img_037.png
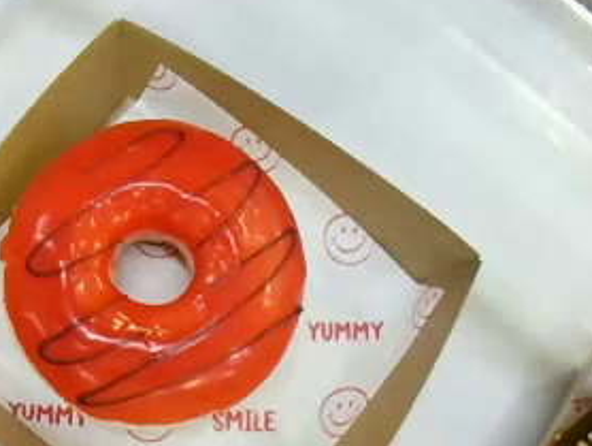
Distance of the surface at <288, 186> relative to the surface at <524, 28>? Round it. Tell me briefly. Just about 13 centimeters.
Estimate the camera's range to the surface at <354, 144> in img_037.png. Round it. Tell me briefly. About 28 centimeters.
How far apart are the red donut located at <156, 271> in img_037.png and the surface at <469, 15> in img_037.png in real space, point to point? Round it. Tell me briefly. Straight line: 17 centimeters.
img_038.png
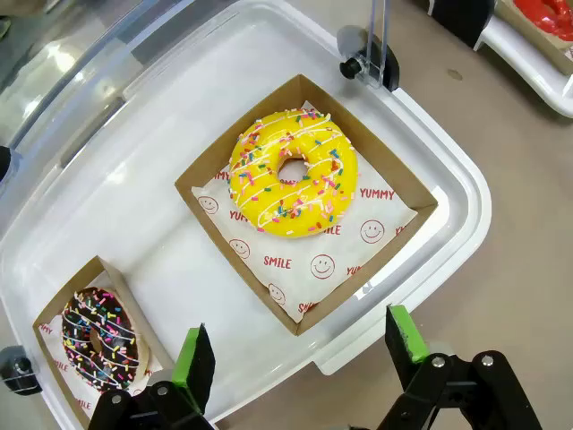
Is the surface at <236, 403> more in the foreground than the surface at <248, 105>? Yes
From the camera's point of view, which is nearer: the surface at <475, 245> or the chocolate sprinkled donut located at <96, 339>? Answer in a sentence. It looks like the surface at <475, 245> is nearer.
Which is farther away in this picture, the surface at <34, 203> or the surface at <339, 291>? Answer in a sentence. The surface at <34, 203>, it's more distant.
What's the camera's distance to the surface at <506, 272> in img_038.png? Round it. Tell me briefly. Looks like 22 centimeters.
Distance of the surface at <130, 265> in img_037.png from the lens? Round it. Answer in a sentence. I'd estimate 24 centimeters.
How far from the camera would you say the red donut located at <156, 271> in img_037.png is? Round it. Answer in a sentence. That's 24 centimeters.
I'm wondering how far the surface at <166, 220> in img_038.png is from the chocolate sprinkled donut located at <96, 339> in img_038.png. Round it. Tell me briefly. Around 12 centimeters, point to point.
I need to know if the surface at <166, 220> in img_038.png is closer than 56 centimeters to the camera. Yes
